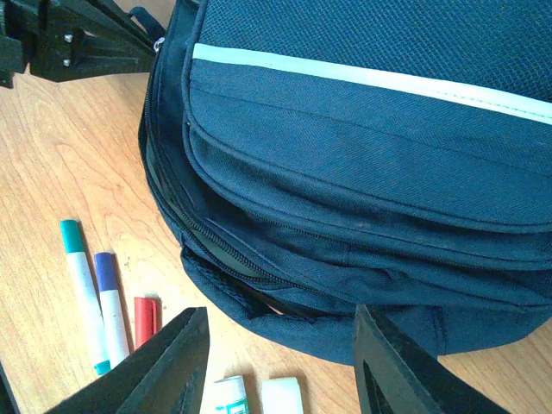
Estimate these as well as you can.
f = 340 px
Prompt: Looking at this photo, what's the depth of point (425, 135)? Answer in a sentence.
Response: The range from the camera to point (425, 135) is 149 mm.

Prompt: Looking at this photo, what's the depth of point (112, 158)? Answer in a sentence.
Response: The range from the camera to point (112, 158) is 290 mm.

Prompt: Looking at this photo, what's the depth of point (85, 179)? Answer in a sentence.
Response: The range from the camera to point (85, 179) is 289 mm.

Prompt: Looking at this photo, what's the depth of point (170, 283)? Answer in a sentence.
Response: The range from the camera to point (170, 283) is 247 mm.

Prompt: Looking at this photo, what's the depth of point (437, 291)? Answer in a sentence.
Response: The range from the camera to point (437, 291) is 156 mm.

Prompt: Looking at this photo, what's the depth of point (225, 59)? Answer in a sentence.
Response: The range from the camera to point (225, 59) is 187 mm.

